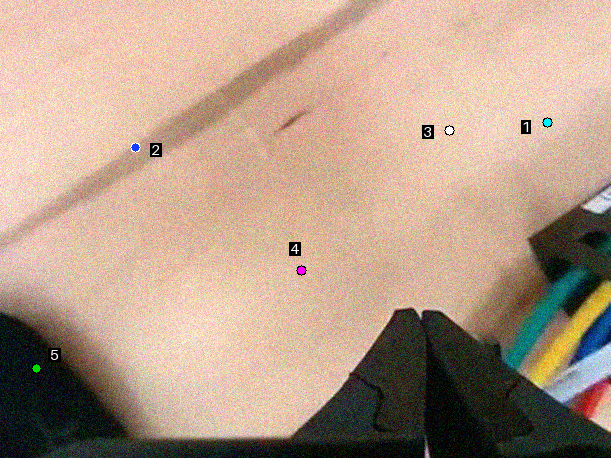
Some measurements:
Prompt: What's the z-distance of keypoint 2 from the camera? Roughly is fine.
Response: Approx. 5 in.

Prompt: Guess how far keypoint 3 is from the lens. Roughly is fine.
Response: Approx. 5 in.

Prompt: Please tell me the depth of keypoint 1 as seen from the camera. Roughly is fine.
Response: Approx. 5 in.

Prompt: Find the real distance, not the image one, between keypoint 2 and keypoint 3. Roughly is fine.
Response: Approx. 3 in.

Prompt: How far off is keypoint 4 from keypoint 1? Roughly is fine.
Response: Approx. 3 in.

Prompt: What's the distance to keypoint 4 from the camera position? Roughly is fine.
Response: Approx. 5 in.

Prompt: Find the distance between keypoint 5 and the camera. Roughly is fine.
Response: Approx. 5 in.

